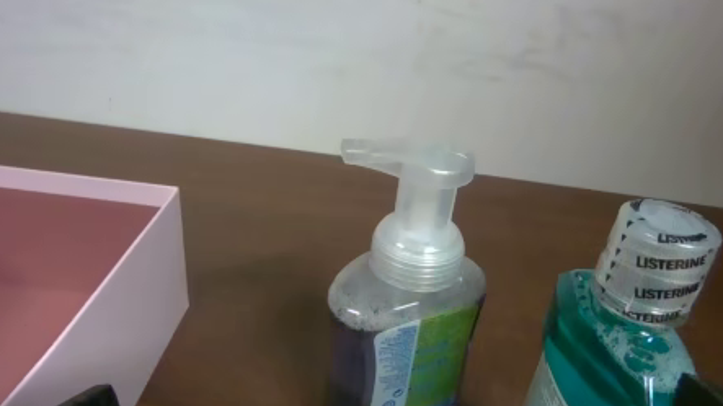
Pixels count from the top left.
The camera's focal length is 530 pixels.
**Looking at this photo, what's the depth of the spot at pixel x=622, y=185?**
About 61.7 cm

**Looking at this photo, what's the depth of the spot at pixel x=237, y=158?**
About 59.2 cm

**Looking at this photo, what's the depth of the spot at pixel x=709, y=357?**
About 37.3 cm

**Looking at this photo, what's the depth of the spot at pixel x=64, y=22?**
About 58.7 cm

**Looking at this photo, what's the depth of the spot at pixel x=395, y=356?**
About 24.0 cm

